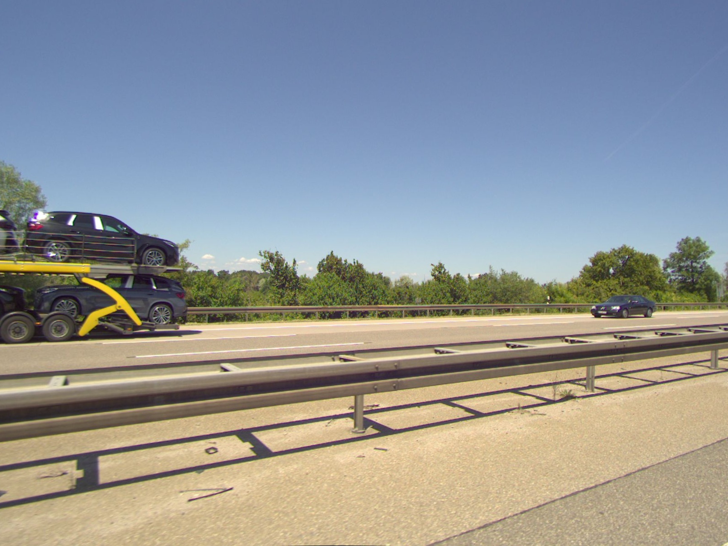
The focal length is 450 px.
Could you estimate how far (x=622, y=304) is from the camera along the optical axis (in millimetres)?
29630

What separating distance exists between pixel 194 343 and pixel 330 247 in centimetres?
1883

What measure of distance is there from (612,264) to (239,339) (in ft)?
164

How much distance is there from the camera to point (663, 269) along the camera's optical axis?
66.5 metres

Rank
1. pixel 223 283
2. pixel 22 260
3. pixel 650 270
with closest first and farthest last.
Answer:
pixel 22 260 < pixel 223 283 < pixel 650 270

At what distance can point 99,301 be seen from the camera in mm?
13504

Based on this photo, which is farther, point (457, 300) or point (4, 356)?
point (457, 300)

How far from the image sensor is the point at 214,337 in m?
12.9

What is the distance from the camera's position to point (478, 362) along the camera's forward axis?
5087mm

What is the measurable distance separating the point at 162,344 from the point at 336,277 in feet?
54.6

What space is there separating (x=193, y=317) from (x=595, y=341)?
12.2 m

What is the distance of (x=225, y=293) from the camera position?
616 inches

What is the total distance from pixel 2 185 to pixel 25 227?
11.8 meters

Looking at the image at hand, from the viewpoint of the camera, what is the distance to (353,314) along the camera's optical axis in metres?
25.4

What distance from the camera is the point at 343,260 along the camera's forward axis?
28383 mm

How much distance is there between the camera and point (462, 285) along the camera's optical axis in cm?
3294

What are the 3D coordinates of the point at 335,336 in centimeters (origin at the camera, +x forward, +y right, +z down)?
(1329, -87, 182)

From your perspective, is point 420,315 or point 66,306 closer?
point 66,306

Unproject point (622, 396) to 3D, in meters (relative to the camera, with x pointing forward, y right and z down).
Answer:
(6.11, 3.41, 1.56)

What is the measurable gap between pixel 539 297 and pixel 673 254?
41.1 meters

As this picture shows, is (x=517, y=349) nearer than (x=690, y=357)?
Yes

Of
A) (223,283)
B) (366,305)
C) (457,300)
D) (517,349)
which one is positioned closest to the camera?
(517,349)

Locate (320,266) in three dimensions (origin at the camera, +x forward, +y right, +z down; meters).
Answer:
(29.18, -2.88, -0.41)
